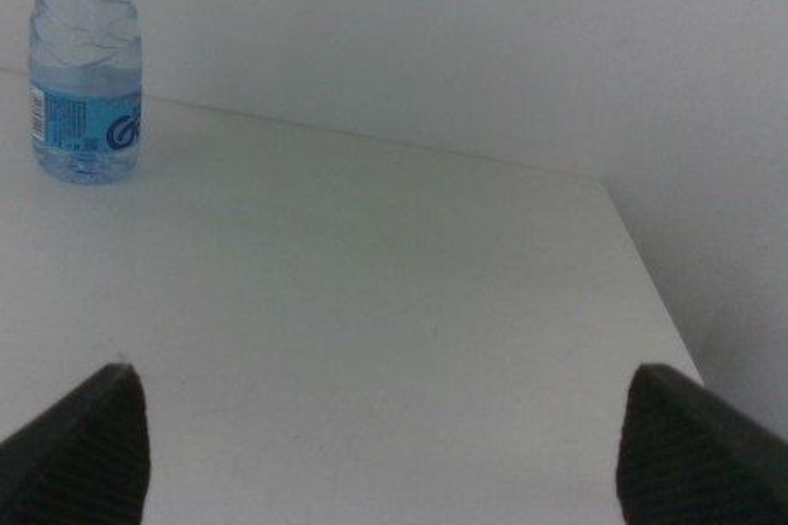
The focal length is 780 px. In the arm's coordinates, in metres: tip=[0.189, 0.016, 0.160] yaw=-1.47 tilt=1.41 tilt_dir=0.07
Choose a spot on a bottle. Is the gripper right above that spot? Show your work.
Bottle: pixel (86, 61)
Spot straight below the gripper: below the picture
Error right in the picture: about -0.144 m
Error up in the picture: about 0.360 m
Picture right, in the arm's axes = (cos(yaw), sin(yaw)) = (cos(-1.47), sin(-1.47)) = (0.101, -0.995)
Picture up, in the arm's axes = (-sin(yaw), cos(yaw)) = (0.995, 0.101)
Move = error right * picture right + error up * picture up = -0.144 * (0.101, -0.995) + 0.360 * (0.995, 0.101) = (0.344, 0.180) m
Goal = tip + move = (0.189, 0.016) + (0.344, 0.180) = (0.533, 0.196) m
Distance to move = sqrt(0.344^2 + 0.180^2) = 0.388 m
Lined up (within 0.02 m)? 0.388 >= 0.02, so no
